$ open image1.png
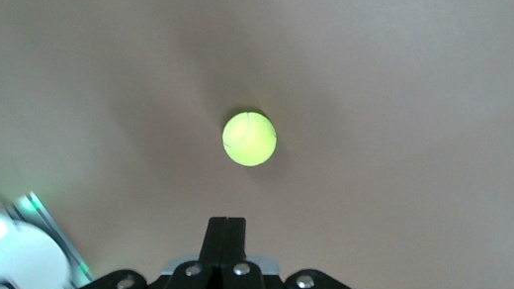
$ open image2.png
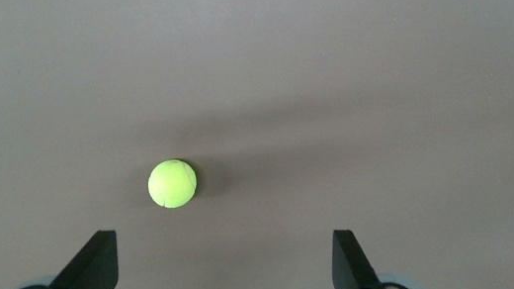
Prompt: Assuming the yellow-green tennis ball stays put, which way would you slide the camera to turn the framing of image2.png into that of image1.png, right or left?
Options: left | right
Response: left

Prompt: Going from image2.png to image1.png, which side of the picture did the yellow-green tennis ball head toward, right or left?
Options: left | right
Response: right

